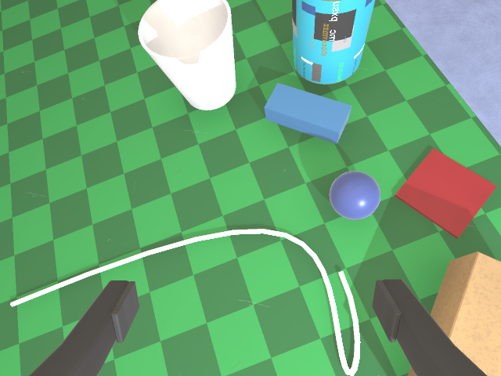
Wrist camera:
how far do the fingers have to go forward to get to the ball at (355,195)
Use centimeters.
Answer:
15 centimeters
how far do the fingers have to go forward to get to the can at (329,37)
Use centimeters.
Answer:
23 centimeters
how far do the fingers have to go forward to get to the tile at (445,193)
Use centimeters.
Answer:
18 centimeters
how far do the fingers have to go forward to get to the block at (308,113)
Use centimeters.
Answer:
23 centimeters
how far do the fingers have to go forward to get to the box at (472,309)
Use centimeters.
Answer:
8 centimeters
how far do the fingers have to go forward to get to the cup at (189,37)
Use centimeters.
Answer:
29 centimeters
